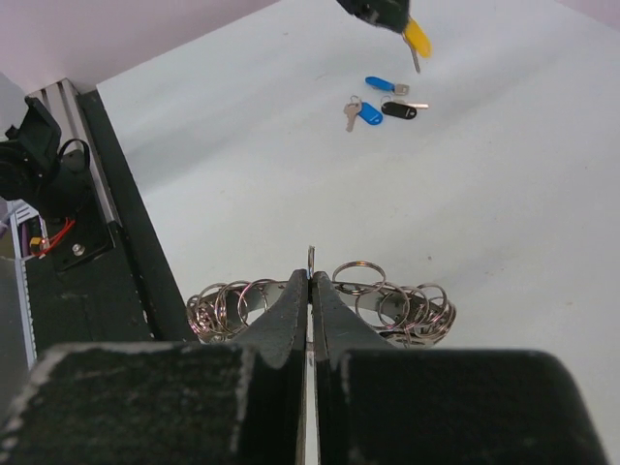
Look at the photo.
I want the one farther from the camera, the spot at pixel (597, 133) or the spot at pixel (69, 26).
spot at pixel (69, 26)
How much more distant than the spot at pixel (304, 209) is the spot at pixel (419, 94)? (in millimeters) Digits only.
74
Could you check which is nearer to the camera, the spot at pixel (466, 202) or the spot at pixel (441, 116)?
spot at pixel (466, 202)
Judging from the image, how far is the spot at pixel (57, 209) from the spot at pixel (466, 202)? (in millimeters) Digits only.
492
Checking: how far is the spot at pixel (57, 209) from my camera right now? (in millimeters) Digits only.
464
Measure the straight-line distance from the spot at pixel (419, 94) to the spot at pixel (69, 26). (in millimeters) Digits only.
578
